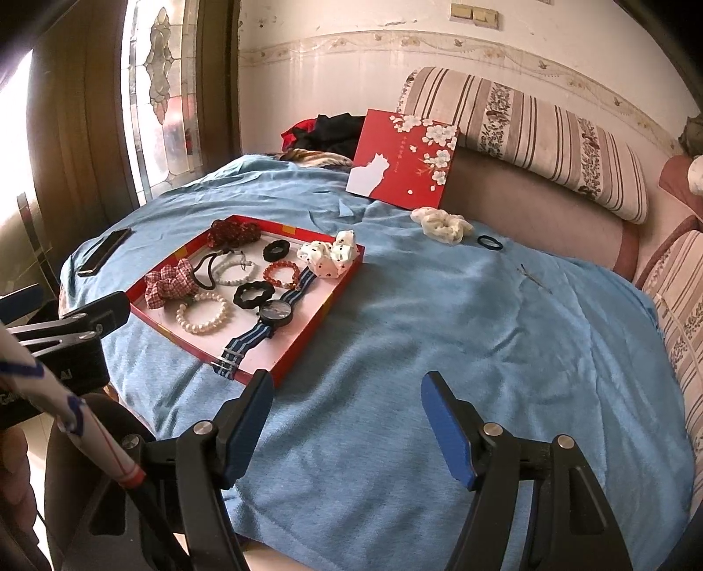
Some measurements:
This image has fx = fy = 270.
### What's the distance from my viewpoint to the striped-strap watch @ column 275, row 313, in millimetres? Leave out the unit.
294

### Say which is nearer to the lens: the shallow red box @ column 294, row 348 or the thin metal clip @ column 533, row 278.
shallow red box

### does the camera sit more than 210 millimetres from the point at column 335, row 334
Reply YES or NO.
YES

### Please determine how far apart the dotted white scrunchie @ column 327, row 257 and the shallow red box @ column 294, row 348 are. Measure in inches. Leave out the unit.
5.7

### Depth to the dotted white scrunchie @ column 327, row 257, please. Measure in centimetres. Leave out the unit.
35.3

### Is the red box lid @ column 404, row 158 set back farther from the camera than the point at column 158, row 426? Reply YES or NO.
YES

